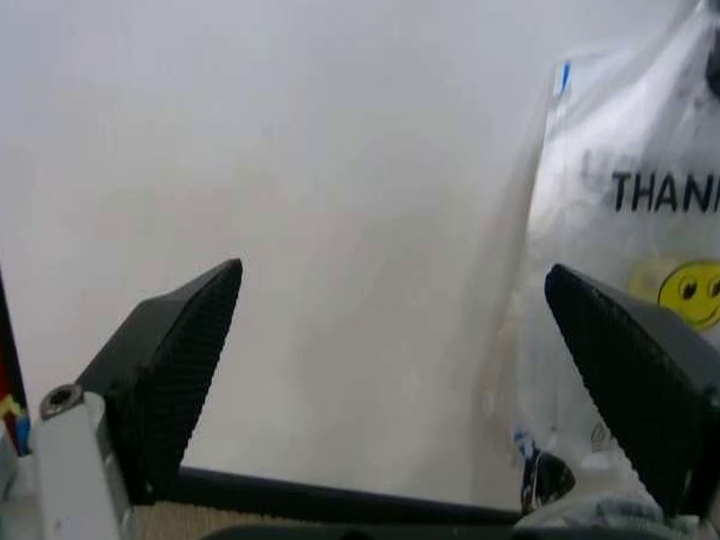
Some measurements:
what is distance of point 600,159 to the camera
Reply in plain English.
Measured from the camera, point 600,159 is 38.4 cm away.

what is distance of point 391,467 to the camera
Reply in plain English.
Measured from the camera, point 391,467 is 55.4 cm away.

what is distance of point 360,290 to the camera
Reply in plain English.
Measured from the camera, point 360,290 is 47.8 cm away.

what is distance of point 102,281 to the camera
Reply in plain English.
Measured from the camera, point 102,281 is 48.4 cm away.

